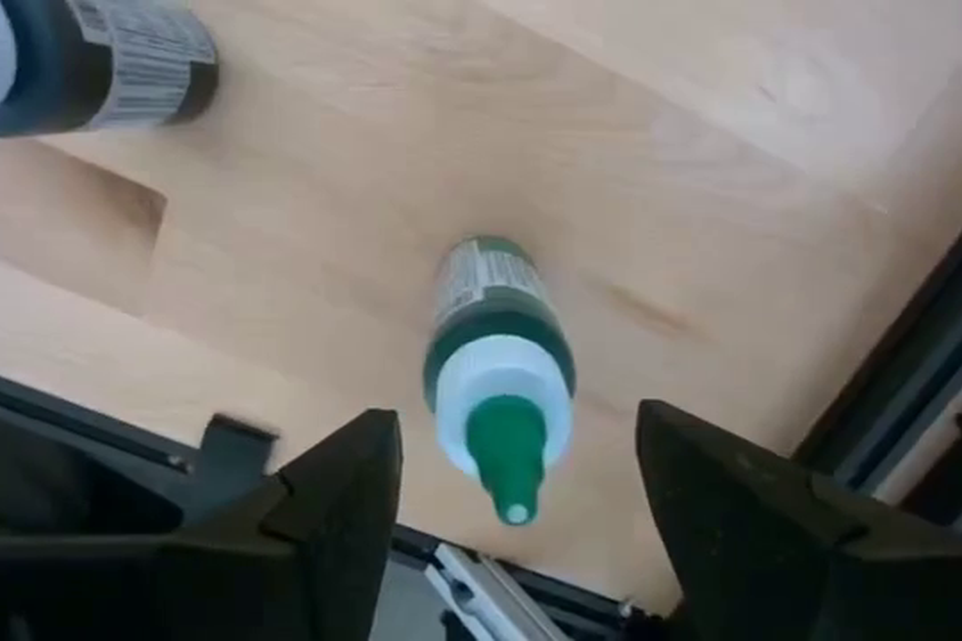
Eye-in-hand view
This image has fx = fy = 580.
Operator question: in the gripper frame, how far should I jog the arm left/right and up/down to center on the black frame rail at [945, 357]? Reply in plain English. Move the gripper 15.0 cm to the right and 2.2 cm down.
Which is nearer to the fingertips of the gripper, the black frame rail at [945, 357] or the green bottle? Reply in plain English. The green bottle, it's closer.
